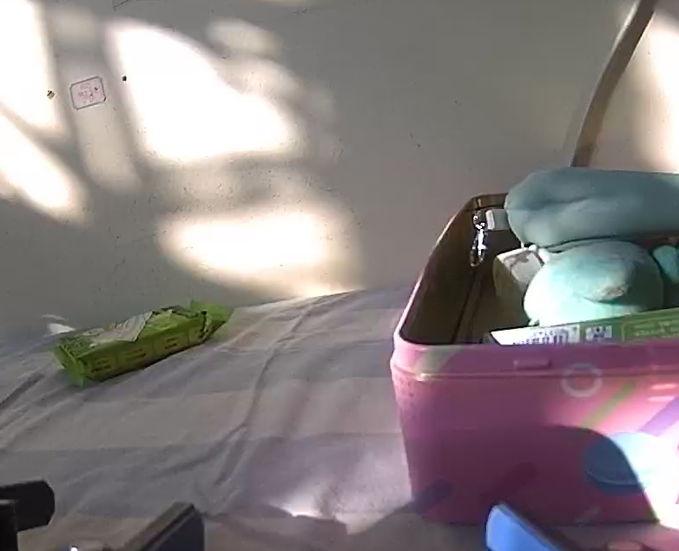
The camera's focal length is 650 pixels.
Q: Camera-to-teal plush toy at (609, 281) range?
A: 0.262 m
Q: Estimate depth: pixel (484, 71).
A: 0.480 m
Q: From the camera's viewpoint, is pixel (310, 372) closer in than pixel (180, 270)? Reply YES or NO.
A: YES
